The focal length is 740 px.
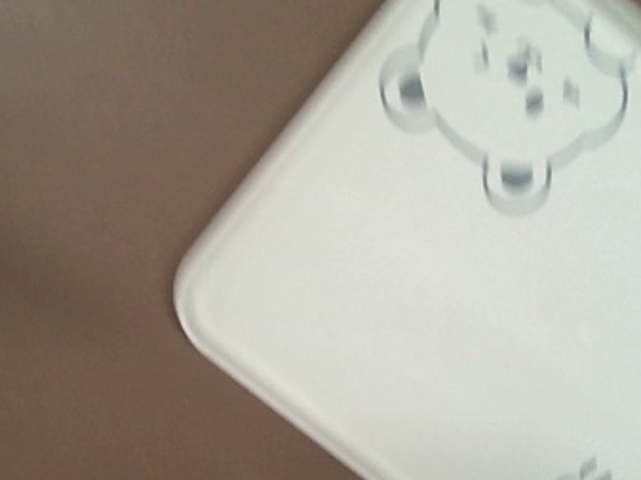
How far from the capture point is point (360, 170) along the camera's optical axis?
0.387m

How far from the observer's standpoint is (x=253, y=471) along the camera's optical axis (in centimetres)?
39.1

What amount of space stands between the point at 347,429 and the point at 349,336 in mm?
51

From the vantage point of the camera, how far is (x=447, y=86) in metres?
0.390

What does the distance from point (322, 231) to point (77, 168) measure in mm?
131

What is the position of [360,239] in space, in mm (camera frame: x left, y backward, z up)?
(-20, -387, 0)

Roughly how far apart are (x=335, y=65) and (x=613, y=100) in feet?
0.469

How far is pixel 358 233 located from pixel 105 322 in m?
0.141

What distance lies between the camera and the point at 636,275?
402 millimetres

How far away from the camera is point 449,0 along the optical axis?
1.277ft

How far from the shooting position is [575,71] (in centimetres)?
39.6

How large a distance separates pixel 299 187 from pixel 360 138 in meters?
0.040

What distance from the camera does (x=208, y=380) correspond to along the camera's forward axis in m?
0.387

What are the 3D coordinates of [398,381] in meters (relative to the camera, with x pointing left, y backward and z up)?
(-0.041, -0.391, -0.075)

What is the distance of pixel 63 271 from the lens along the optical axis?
37.8 cm

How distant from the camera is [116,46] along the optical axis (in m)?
0.378

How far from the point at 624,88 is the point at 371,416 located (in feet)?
0.696

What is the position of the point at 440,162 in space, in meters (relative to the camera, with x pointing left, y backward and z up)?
(-0.060, -0.391, 0.039)
